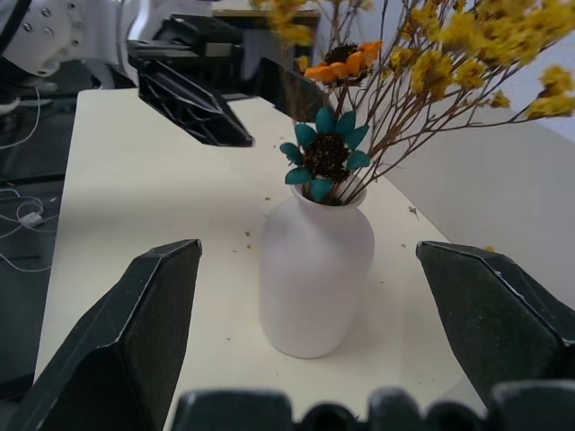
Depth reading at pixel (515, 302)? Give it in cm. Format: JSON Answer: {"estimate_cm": 6.5}
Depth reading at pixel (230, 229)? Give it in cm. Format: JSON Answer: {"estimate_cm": 38.1}
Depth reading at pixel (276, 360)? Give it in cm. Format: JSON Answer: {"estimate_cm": 27.6}
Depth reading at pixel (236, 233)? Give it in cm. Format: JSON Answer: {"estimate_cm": 37.7}
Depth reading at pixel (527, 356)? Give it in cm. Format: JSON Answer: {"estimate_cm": 6.3}
